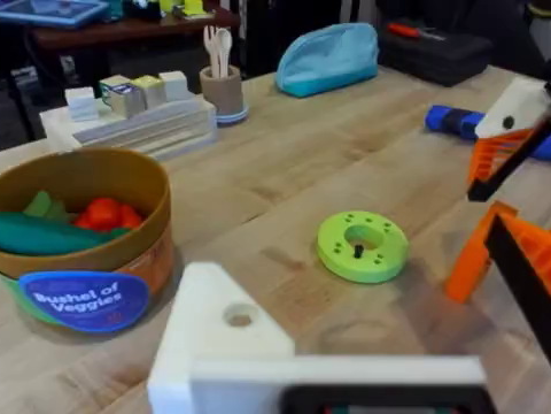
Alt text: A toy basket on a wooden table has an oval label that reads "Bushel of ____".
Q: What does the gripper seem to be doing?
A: Handling an orange object
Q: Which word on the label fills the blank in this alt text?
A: Veggies
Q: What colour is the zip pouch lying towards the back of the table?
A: Light blue
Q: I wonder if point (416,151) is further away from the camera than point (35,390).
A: yep
